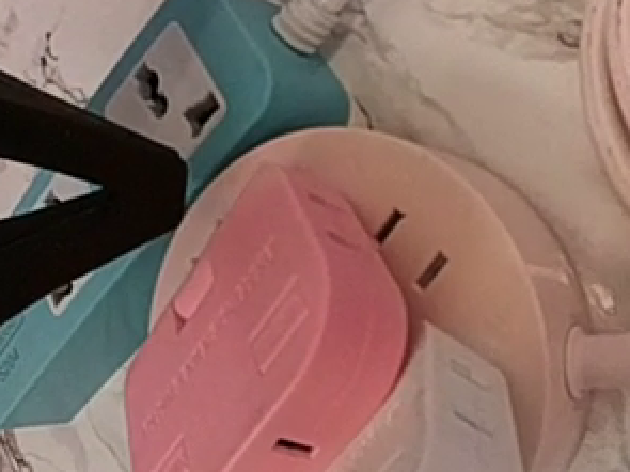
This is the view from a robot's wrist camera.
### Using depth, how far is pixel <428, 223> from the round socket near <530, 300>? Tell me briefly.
The direct distance between pixel <428, 223> and the round socket near <530, 300> works out to 24 millimetres.

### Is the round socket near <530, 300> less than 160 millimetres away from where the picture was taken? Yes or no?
yes

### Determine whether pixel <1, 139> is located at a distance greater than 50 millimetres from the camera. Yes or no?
yes

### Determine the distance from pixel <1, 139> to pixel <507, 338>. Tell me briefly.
Taking depth into account, pixel <1, 139> and pixel <507, 338> are 95 millimetres apart.

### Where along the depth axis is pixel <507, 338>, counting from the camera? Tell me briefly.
Pixel <507, 338> has a depth from the camera of 126 millimetres.

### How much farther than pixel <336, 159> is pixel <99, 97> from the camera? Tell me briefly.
From the camera, pixel <99, 97> is more distant than pixel <336, 159> by 45 millimetres.

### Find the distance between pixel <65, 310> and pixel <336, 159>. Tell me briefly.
Pixel <65, 310> and pixel <336, 159> sit about 95 millimetres from each other.

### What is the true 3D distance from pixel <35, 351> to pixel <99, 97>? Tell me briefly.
Going straight from pixel <35, 351> to pixel <99, 97> covers 76 millimetres.

